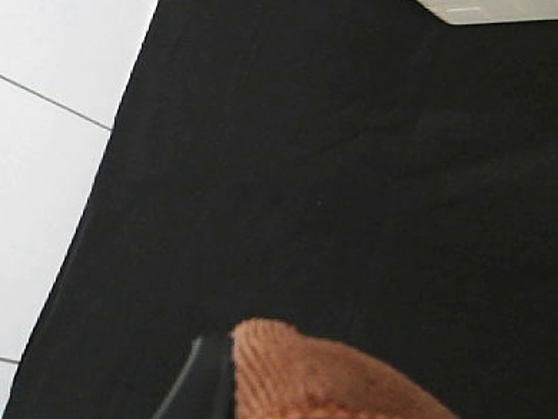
line length the spot at pixel (334,275) to the spot at pixel (102,83) (inches) ... 22.0
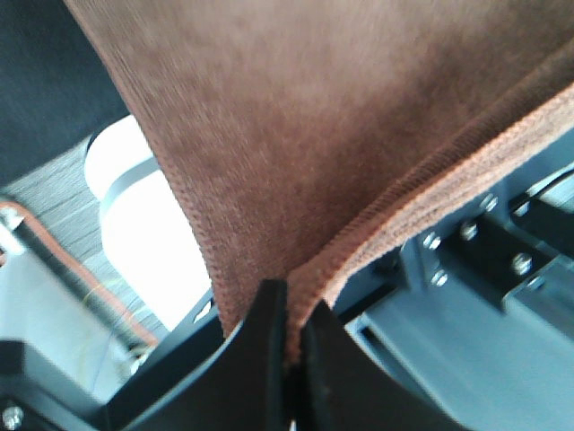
line length the spot at pixel (555,311) to the spot at pixel (92,256) (inches) ... 41.3
